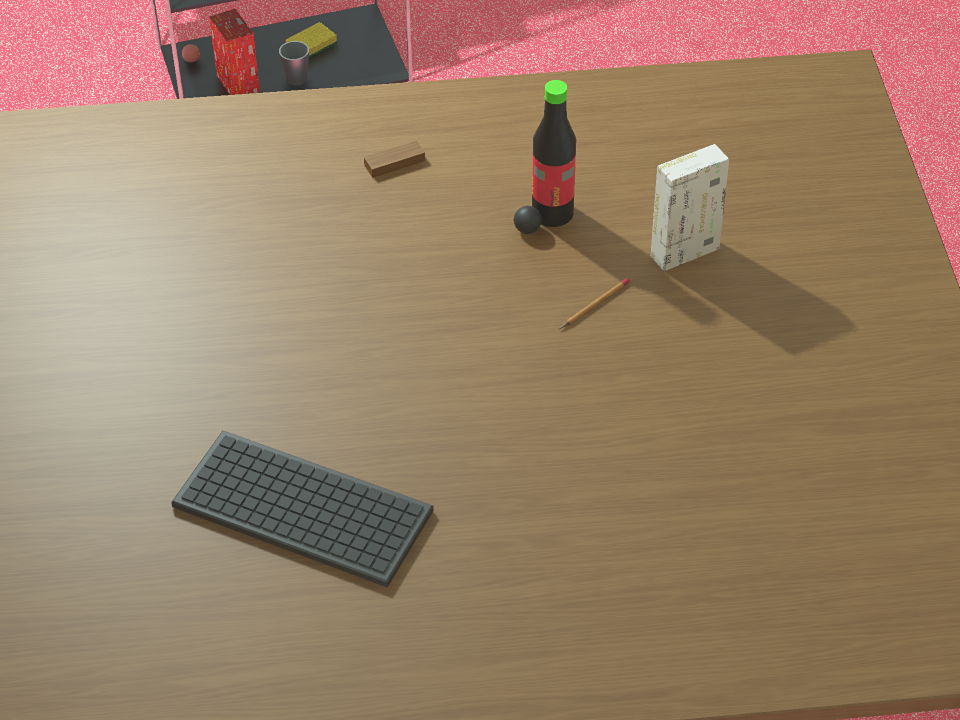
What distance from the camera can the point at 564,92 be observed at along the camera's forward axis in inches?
106.73

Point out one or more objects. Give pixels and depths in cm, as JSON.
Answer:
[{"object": "ball", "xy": [527, 219], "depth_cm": 282.8}, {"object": "block", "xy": [394, 159], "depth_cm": 294.1}]

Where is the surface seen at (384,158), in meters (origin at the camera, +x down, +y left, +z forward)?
(-0.294, 0.139, 2.943)

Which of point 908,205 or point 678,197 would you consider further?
point 908,205

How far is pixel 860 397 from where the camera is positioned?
2643 mm

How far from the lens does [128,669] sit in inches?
93.03

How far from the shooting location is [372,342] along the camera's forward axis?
2.716 metres

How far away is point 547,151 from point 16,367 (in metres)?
0.774

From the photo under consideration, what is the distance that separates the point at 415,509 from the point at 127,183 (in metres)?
0.757

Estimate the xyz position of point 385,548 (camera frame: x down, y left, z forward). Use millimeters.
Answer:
(230, 115, 2459)

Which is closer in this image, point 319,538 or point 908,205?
point 319,538

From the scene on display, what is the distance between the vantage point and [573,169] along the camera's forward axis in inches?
110.56

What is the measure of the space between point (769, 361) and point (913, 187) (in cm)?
41.8

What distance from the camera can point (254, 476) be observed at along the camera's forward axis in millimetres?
2538

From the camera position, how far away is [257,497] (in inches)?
99.01

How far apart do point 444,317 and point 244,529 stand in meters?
0.445

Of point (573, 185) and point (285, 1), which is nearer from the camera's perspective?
point (573, 185)

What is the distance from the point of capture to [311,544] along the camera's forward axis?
2.464m
